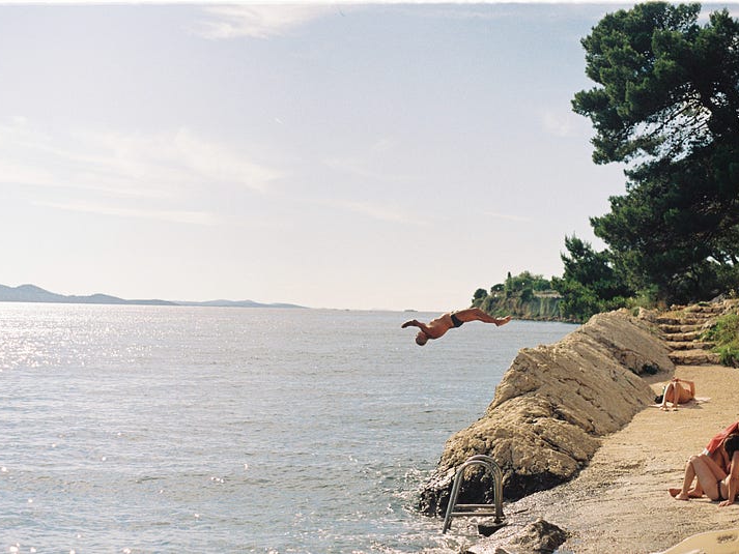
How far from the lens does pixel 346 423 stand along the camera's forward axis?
23928 millimetres

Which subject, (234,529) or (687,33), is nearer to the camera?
(234,529)

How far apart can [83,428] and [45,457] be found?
4.93 meters

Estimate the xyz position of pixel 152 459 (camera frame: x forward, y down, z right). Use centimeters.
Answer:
(1896, 442, -525)

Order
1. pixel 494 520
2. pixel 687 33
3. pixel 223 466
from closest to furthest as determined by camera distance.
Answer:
1. pixel 494 520
2. pixel 223 466
3. pixel 687 33

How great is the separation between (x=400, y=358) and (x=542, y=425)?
155 feet

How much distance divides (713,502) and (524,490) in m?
2.62

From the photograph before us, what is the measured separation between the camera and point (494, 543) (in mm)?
8675

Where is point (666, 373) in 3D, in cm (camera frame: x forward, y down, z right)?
(2218, 269, 830)

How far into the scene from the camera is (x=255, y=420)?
25515 mm

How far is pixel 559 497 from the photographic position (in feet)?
33.3

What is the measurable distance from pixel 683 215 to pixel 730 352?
7610mm

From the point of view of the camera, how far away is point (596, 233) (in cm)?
3228

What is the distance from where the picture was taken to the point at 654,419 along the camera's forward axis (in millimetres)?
15035

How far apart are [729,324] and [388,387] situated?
15.0m

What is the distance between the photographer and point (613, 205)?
35291 mm

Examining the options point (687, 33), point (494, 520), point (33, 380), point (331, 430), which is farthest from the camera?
point (33, 380)

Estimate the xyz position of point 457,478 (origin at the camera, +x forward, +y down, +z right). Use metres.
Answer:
(9.43, 2.41, 1.05)

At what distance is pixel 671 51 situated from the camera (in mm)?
29438

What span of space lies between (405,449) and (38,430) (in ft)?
40.4

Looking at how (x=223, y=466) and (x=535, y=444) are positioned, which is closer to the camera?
(x=535, y=444)

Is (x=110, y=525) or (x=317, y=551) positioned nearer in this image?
(x=317, y=551)

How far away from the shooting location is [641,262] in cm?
3105
